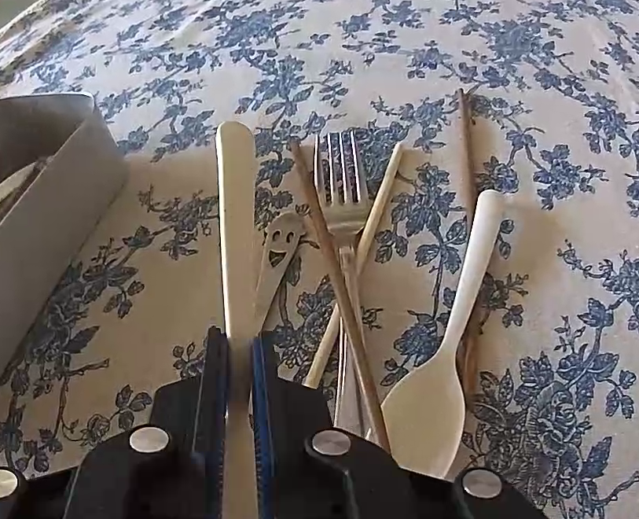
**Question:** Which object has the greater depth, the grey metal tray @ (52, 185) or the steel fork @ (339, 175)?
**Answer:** The steel fork

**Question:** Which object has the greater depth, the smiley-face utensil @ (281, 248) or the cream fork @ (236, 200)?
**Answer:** The smiley-face utensil

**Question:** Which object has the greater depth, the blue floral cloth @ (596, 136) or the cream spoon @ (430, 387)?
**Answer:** The blue floral cloth

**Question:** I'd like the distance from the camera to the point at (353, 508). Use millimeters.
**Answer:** 67 mm

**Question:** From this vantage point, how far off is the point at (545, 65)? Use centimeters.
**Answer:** 31 cm

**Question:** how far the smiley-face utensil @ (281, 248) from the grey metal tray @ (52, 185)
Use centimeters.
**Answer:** 12 cm

